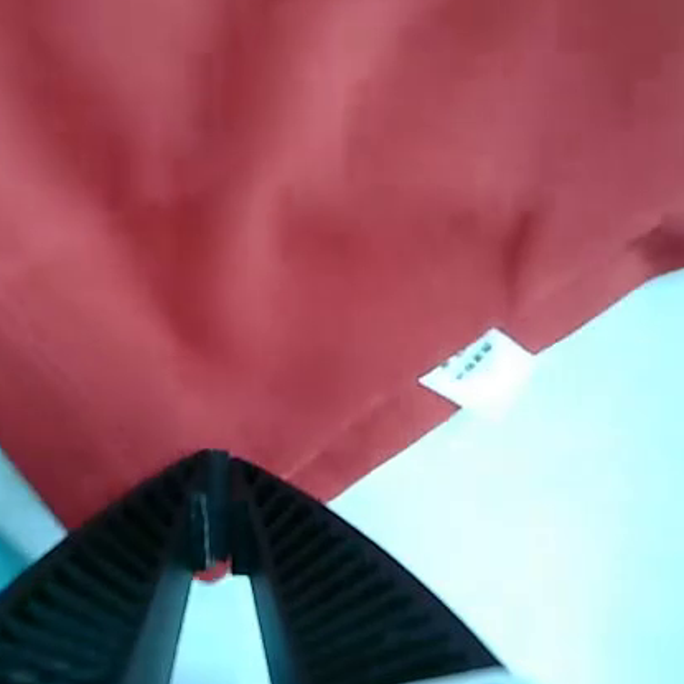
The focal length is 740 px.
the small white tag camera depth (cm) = 14
